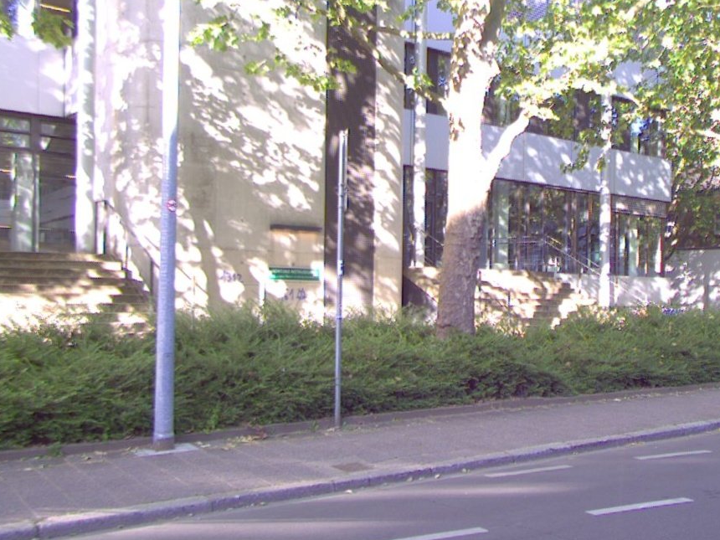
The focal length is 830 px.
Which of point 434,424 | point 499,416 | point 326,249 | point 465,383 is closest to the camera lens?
point 434,424

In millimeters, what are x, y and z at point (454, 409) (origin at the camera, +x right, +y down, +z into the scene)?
(1191, 1692, 10366)

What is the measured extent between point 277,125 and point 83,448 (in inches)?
443

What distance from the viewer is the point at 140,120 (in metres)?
17.3

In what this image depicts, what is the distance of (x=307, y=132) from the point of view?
18607 millimetres

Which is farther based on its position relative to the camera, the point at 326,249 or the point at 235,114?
the point at 326,249

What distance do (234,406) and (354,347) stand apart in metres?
2.05

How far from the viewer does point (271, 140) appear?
18.1 metres

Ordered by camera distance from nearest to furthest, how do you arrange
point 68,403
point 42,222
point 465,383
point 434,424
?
1. point 68,403
2. point 434,424
3. point 465,383
4. point 42,222

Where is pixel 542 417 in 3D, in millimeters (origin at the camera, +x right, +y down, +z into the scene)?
(2264, 1755, 10040)

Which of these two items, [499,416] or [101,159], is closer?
[499,416]

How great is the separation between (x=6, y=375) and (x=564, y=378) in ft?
23.5

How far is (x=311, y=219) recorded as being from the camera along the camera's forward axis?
1864 cm

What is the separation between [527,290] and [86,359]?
14643mm

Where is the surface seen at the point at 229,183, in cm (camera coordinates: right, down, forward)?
(-264, -170, 1756)

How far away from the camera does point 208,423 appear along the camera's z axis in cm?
874

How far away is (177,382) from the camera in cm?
916

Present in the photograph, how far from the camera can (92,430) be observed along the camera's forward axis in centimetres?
816

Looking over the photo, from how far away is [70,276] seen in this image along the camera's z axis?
15647 millimetres

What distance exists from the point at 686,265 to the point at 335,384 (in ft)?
125

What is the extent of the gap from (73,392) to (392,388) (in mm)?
3589

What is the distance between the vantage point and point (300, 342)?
403 inches

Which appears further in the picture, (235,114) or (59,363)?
(235,114)
